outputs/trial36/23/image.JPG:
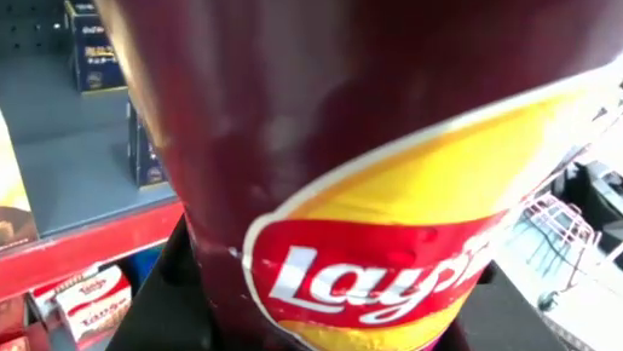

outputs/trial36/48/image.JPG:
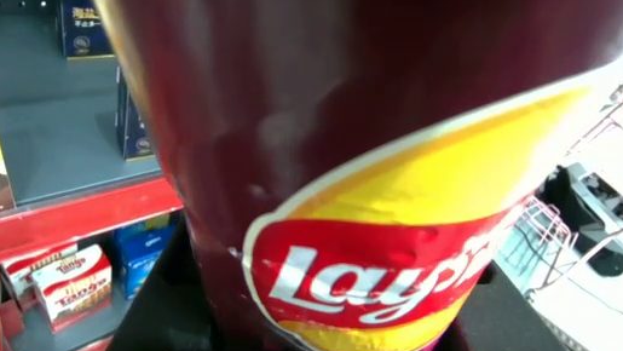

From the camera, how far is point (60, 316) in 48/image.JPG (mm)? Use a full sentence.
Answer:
The depth of point (60, 316) in 48/image.JPG is 559 mm.
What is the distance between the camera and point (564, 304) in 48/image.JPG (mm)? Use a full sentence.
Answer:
The image puts point (564, 304) in 48/image.JPG at a depth of 1652 mm.
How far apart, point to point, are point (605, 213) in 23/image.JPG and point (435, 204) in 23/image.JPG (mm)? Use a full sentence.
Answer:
Going straight from point (605, 213) in 23/image.JPG to point (435, 204) in 23/image.JPG covers 2230 mm.
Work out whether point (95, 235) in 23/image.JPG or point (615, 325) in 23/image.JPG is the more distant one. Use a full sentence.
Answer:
Of the pair point (95, 235) in 23/image.JPG and point (615, 325) in 23/image.JPG, the one farther out is point (615, 325) in 23/image.JPG.
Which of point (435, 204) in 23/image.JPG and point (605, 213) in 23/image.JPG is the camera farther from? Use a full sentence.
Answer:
Between point (435, 204) in 23/image.JPG and point (605, 213) in 23/image.JPG, the greater distance from the camera belongs to point (605, 213) in 23/image.JPG.
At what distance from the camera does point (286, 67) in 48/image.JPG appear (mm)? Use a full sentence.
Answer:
The estimated depth of point (286, 67) in 48/image.JPG from the camera is 37 mm.
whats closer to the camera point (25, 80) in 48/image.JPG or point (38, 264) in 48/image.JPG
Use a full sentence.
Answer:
Out of point (25, 80) in 48/image.JPG and point (38, 264) in 48/image.JPG, closest to the camera is point (25, 80) in 48/image.JPG.
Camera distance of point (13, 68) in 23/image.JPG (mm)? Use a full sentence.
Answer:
The z-distance from the camera to point (13, 68) in 23/image.JPG is 459 mm.
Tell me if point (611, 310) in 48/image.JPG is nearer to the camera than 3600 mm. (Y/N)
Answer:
Y
